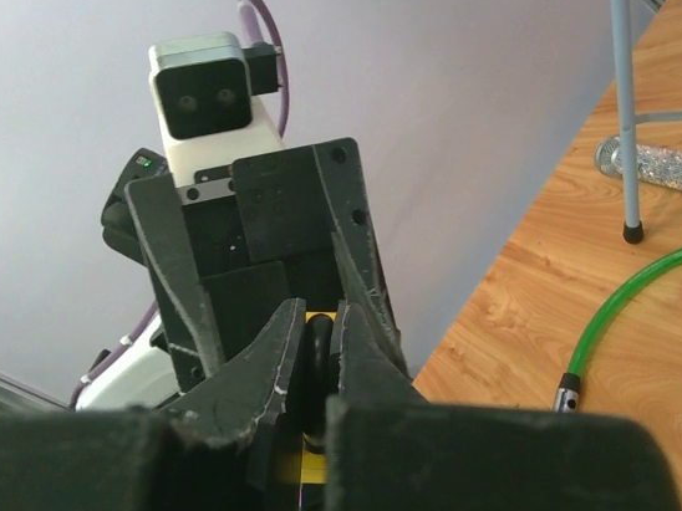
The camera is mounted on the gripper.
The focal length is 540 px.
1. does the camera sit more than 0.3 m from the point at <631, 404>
yes
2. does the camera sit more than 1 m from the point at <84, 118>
no
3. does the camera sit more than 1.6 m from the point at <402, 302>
no
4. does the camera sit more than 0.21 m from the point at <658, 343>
yes
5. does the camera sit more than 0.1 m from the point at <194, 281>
yes
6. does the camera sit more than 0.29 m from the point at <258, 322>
no
